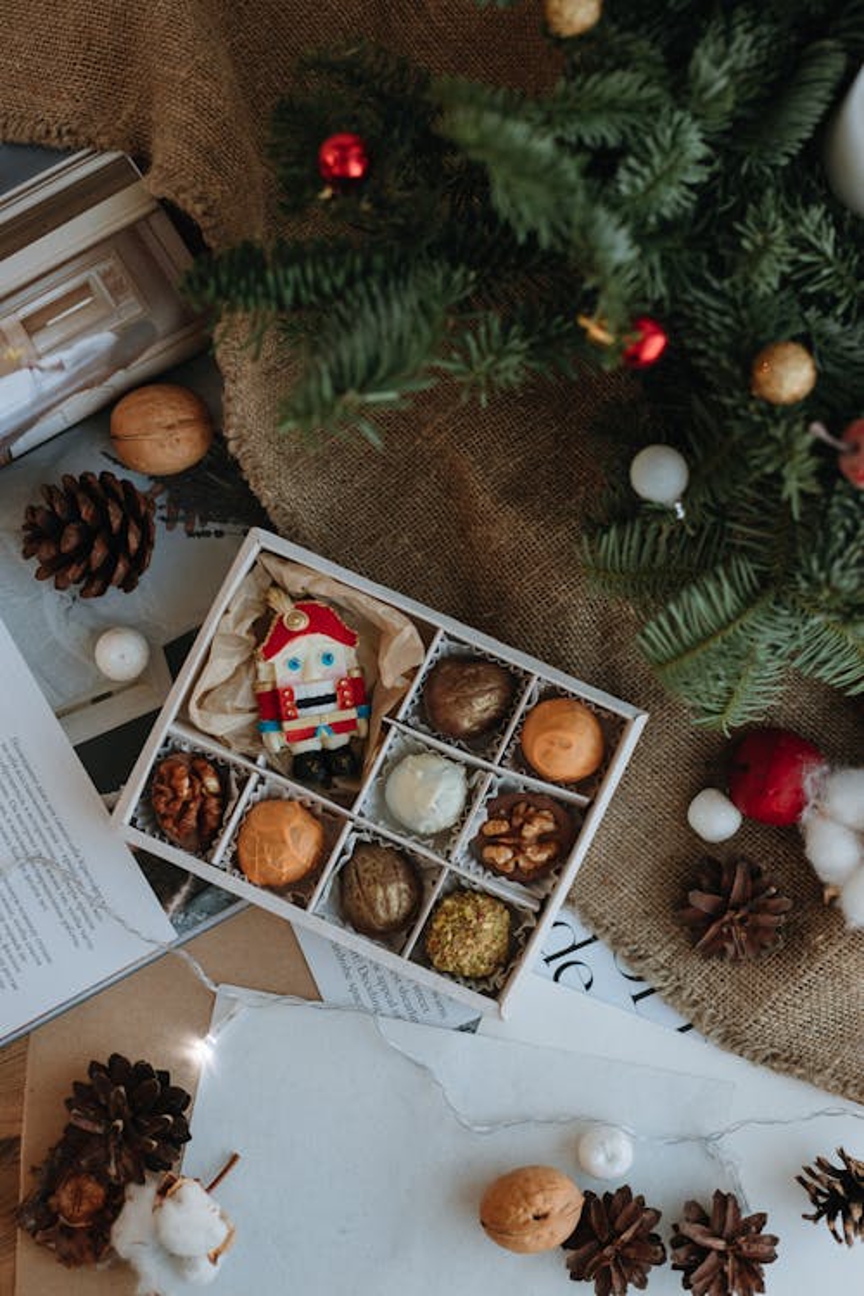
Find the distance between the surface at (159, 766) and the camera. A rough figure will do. Approx. 683 mm
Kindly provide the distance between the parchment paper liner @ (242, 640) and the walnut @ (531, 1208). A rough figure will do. Approx. 247 mm
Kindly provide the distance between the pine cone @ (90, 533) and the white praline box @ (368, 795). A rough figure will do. Approx. 150 mm
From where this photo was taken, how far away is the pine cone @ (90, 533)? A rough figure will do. Approx. 697 mm
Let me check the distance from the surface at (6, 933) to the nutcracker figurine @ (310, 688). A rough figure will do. Approx. 169 mm
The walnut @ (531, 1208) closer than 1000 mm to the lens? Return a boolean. True
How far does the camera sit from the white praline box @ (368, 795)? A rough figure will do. Approx. 686 mm
